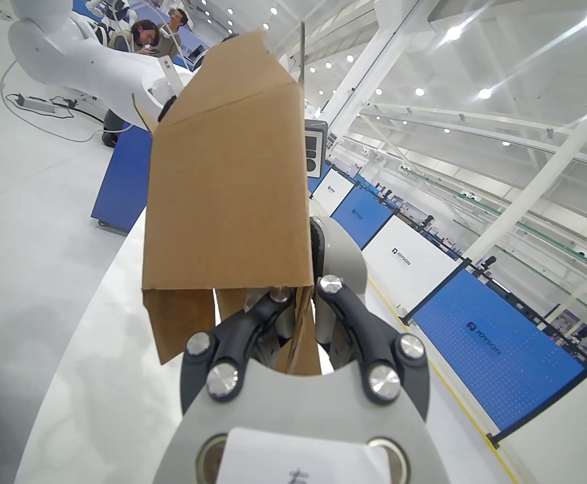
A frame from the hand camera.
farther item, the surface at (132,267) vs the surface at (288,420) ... surface at (132,267)
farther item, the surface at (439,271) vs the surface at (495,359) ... surface at (439,271)
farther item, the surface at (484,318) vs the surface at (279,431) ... surface at (484,318)
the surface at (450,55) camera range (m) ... 3.9
